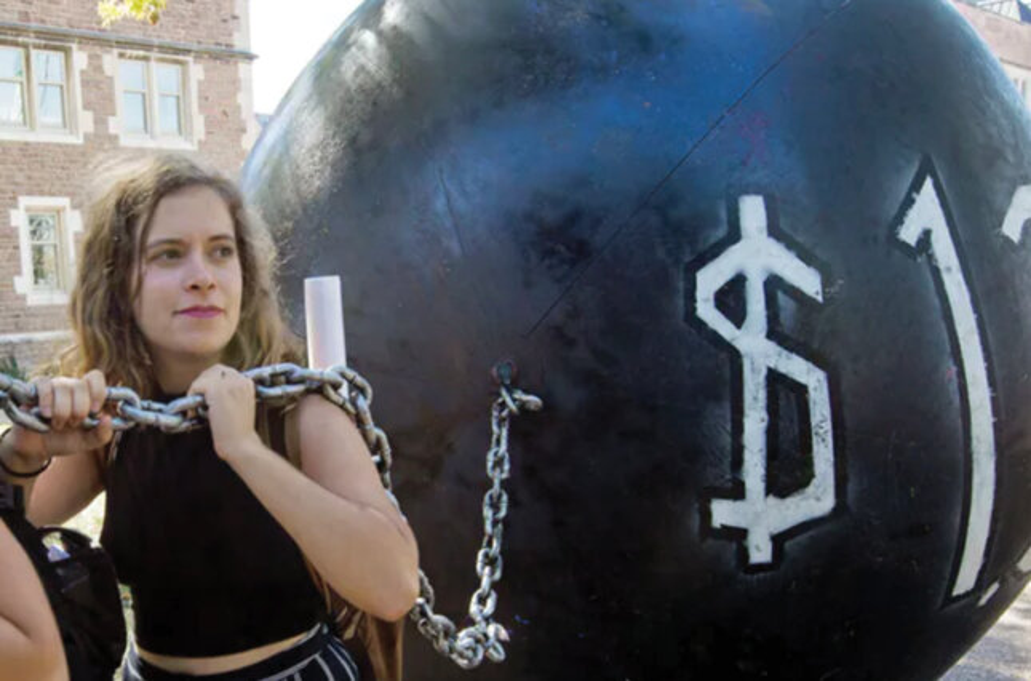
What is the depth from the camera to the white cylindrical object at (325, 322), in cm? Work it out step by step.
Edge pixels: (320, 275), (328, 369)
Real size across the line of sight ~ 17.3 cm
Apparent size = sqrt((328 - 320)**2 + (369 - 275)**2) = 94 px
Focal length ~ 1040 px
Distance = focal length * real size / apparent size = 1040 * 17.3 / 94 = 191.4 cm
